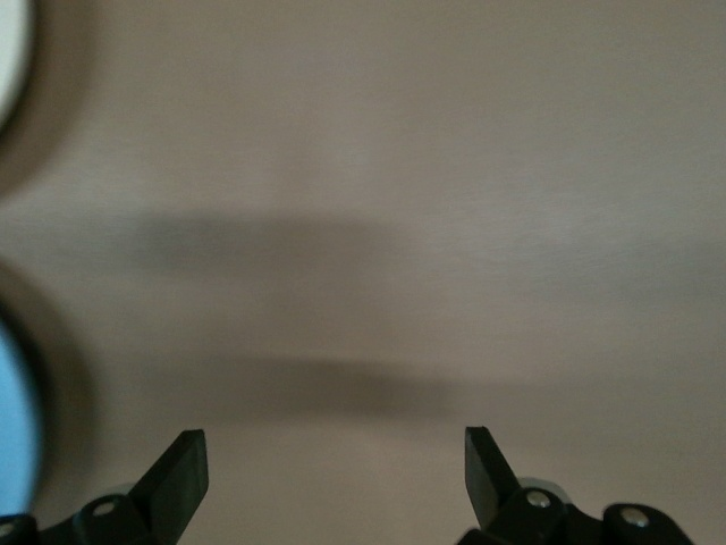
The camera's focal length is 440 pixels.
Work out how far pixel (33, 438) is from the camera's viewpoint.
Around 230 millimeters.
What's the depth to pixel (406, 77)?
Around 223 millimeters.
Say the depth of pixel (126, 139).
Around 227 millimeters.
Give me the depth of pixel (340, 182).
Around 227 millimeters.
Quick sanity check: pixel (39, 420) more than 100 millimeters out from the camera?
Yes.
Tell me the distance from the viewpoint to pixel (76, 260).
Around 231 millimeters.
Depth to pixel (13, 251), please.
Around 231 millimeters.
